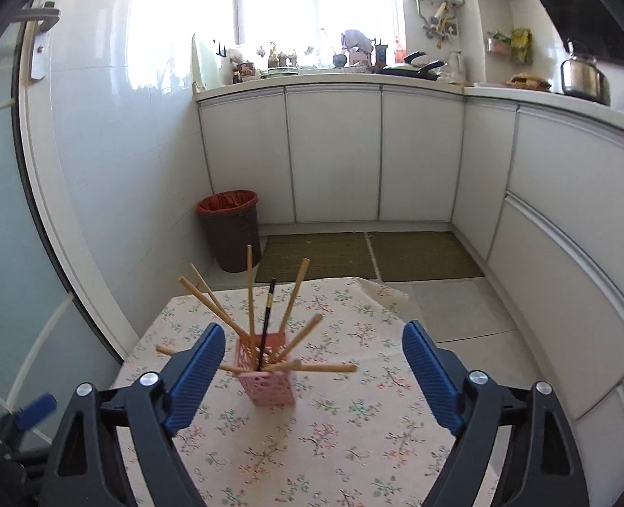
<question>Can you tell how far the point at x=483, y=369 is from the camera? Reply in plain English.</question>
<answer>The distance from the camera to the point at x=483, y=369 comes out to 59.7 centimetres.</answer>
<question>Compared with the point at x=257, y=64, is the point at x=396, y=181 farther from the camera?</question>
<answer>no</answer>
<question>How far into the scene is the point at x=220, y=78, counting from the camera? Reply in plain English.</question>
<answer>The point at x=220, y=78 lies at roughly 109.9 centimetres from the camera.</answer>
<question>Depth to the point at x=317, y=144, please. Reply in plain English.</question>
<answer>The point at x=317, y=144 has a depth from the camera of 105.4 centimetres.</answer>
